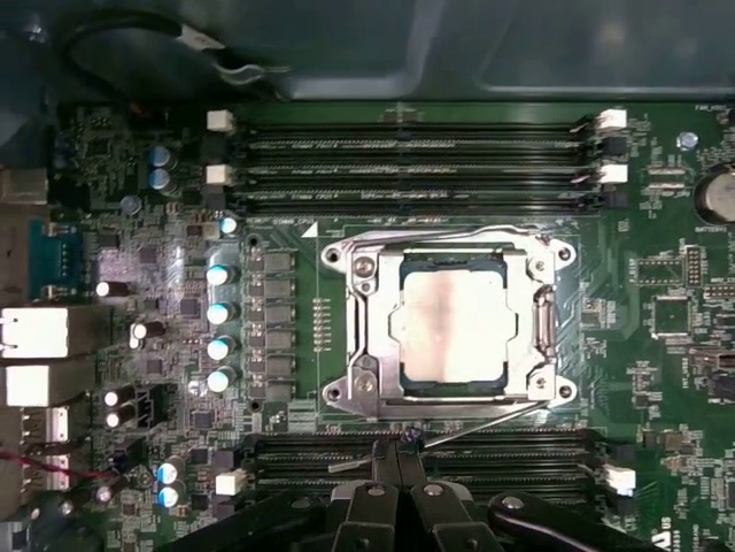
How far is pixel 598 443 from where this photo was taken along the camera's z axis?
0.176 meters

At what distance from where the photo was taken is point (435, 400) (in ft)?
0.592

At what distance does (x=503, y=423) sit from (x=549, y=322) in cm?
4.5

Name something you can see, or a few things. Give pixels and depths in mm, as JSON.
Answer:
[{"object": "cpu", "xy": [455, 322], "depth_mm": 179}, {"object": "socket", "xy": [540, 329], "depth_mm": 182}, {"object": "motherboard", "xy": [139, 151], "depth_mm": 186}]

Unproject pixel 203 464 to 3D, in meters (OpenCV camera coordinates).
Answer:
(-0.067, 0.075, 0.186)

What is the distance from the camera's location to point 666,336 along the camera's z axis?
0.618 feet

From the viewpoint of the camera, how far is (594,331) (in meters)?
0.188

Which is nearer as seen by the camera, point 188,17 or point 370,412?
point 188,17

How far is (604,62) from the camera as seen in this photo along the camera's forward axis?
0.160 meters

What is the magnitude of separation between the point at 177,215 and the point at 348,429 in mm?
112

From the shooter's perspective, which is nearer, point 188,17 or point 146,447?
point 188,17

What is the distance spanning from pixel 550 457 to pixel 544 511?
9.3cm

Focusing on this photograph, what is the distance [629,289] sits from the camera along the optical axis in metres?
0.188

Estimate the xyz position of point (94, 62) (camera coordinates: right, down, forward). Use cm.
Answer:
(-8.8, -7.1, 14.6)

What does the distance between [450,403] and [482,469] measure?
0.031 metres

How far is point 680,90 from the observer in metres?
0.182

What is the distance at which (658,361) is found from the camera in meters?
0.188
